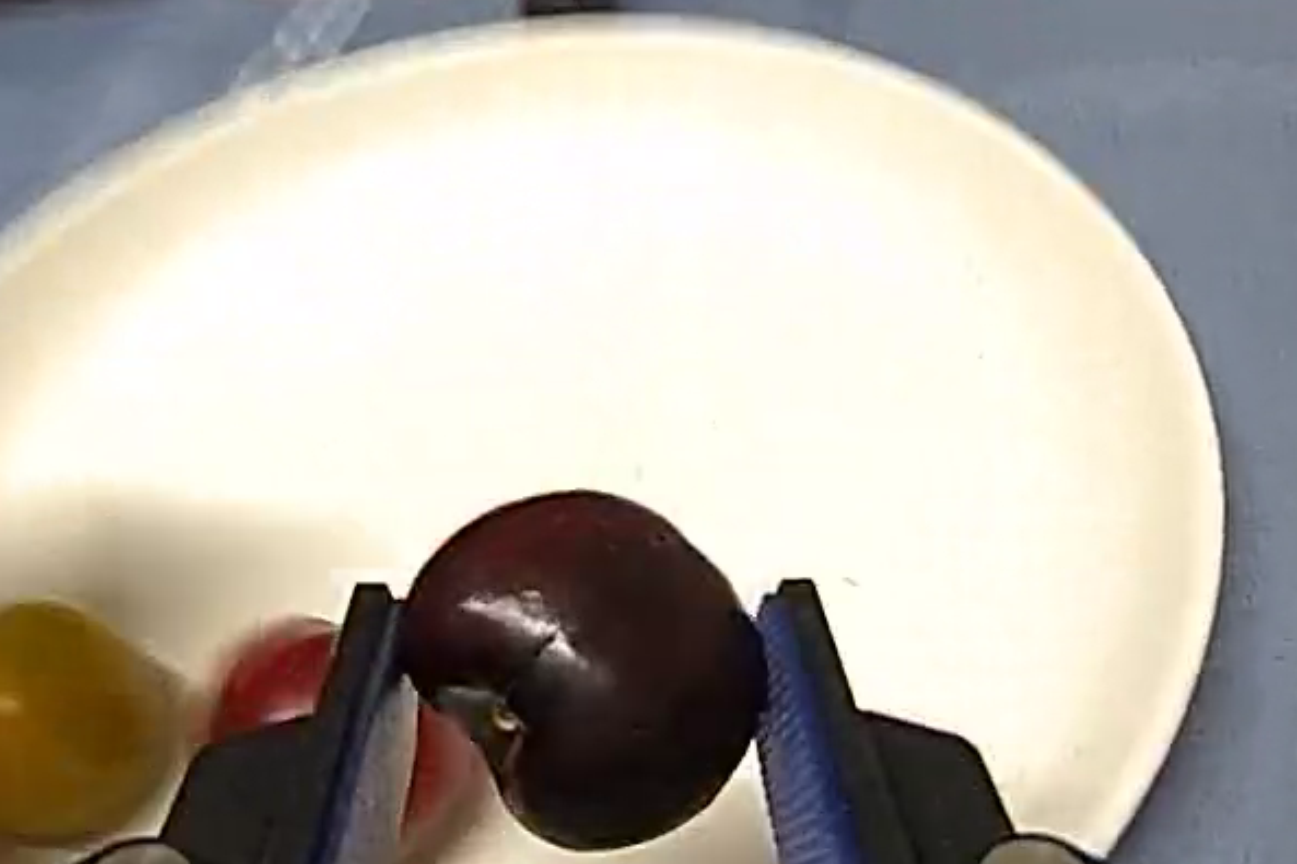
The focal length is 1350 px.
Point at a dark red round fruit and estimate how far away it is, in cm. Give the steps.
Location: (567, 626)
Edge pixels: (482, 516), (704, 807)
Apparent span = sqrt((704 - 482)**2 + (807 - 516)**2) = 366 px
True span ~ 3.2 cm
Depth = focal length * true span / apparent span = 1350 * 3.2 / 366 = 11.8 cm
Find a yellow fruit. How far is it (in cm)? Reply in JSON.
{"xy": [44, 714], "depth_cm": 18.5}
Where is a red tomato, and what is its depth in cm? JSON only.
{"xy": [276, 674], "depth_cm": 17.7}
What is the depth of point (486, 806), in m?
0.198
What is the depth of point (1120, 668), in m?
0.172
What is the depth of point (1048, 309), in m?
0.232
